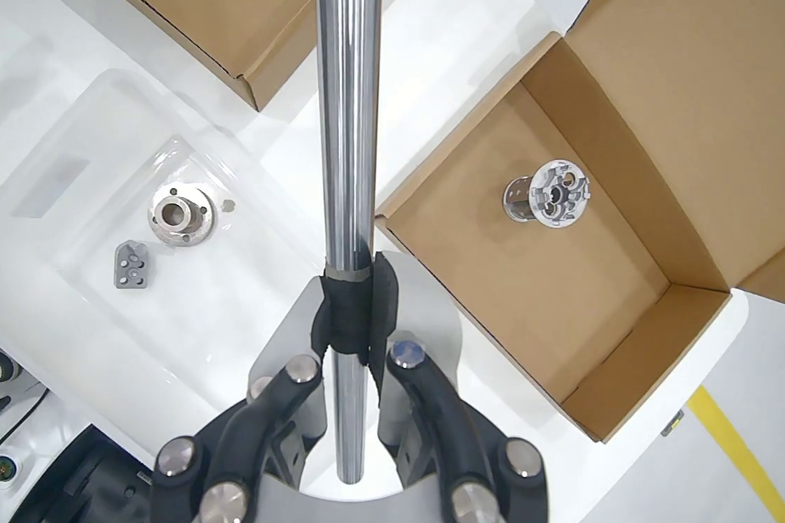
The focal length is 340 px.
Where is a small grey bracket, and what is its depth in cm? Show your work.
Location: (133, 267)
Edges: (130, 288), (132, 241)
Apparent size = sqrt((132 - 130)^2 + (288 - 241)^2) = 47 px
Actual size ≈ 4.3 cm
Distance = focal length * actual size / apparent size = 340 * 4.3 / 47 = 31.1 cm
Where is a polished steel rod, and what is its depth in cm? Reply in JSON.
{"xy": [344, 103], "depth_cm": 9.1}
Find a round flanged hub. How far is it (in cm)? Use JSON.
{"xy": [180, 217], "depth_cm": 30.1}
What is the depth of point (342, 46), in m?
0.08
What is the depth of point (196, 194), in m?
0.30
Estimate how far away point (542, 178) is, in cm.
29.0
